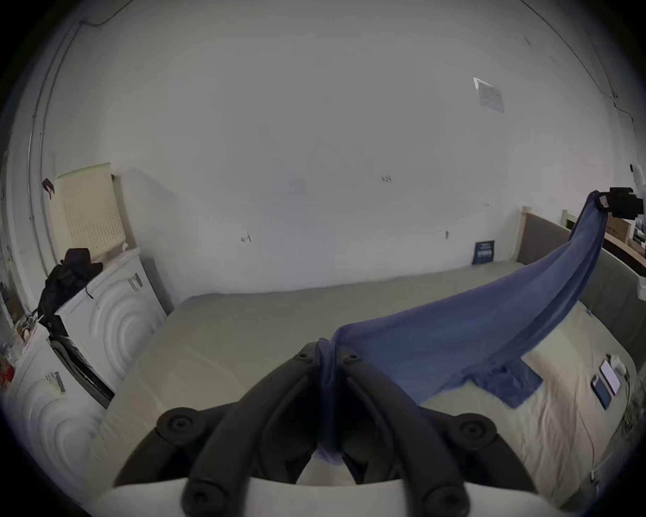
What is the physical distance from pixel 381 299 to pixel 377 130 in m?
0.70

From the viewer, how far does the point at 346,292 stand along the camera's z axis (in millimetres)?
872

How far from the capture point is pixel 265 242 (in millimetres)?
880

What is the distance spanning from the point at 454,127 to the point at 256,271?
1176mm

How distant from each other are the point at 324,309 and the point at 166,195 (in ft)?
3.03

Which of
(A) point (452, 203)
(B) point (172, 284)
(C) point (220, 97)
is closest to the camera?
(C) point (220, 97)

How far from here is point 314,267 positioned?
93.3 centimetres

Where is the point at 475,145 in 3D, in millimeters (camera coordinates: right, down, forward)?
(747, -565, 705)

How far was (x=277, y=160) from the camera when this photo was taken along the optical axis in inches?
29.04

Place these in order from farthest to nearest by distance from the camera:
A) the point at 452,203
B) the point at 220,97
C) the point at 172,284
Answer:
the point at 172,284 > the point at 452,203 > the point at 220,97

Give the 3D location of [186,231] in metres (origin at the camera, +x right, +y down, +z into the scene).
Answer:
(-0.674, -0.133, 0.843)

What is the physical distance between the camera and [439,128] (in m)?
0.68

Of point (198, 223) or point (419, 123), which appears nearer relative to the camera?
point (419, 123)

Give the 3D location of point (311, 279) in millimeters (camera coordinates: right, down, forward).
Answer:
(-57, 102, 956)

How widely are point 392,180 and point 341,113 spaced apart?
35.0cm

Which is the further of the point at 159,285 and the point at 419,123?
the point at 159,285

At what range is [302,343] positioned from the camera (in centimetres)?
61.3

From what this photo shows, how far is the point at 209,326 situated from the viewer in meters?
0.70

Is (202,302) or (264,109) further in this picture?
(202,302)

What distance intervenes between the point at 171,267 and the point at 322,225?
0.86 metres

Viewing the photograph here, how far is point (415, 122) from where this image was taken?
0.68 m

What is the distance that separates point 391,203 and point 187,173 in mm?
928

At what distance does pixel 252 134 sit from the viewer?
685 mm
